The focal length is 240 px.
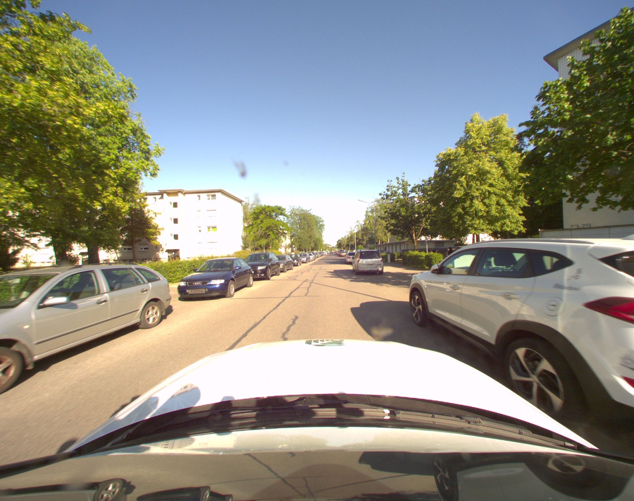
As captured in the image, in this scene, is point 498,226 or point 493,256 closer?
point 493,256

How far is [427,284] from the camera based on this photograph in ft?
14.2

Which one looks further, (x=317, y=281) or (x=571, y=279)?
(x=317, y=281)

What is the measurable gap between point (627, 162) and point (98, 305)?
1121 cm

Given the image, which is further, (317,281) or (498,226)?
(498,226)

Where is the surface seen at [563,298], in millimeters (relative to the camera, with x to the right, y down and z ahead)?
(2003, 401, 1963)

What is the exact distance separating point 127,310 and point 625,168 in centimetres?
1139

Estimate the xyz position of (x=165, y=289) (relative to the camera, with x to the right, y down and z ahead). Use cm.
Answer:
(-371, 95, 564)

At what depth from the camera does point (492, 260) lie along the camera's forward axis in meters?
2.93

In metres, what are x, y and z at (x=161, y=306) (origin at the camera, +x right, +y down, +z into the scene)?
(-3.68, 1.30, 5.46)

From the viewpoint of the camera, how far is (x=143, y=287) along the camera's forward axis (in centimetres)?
508

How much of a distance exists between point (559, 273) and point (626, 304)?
477mm

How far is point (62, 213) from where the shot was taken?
9010mm

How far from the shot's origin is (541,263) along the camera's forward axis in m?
2.29

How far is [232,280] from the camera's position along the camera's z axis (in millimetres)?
8742

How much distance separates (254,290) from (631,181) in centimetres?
1119

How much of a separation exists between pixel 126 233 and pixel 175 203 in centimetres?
939

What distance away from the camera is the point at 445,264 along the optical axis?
404cm

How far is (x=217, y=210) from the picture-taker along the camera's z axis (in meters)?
39.5

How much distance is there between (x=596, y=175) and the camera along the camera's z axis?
6.08m

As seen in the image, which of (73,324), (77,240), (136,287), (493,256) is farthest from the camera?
(77,240)

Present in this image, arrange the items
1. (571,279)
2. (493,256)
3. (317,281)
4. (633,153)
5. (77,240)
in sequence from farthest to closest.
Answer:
(77,240) → (317,281) → (633,153) → (493,256) → (571,279)

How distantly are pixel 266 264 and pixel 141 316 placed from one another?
8.75 m
